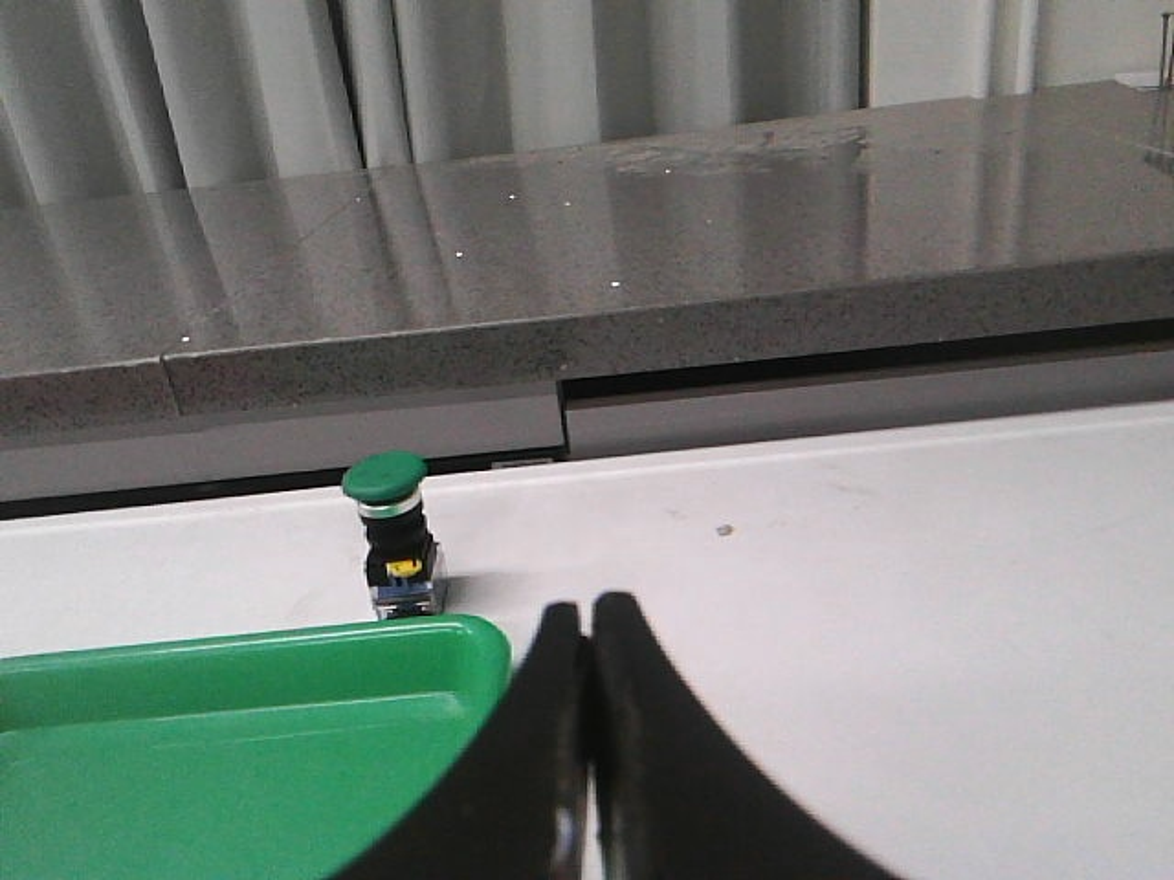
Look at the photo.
the green cap - width (centimeters) = 4
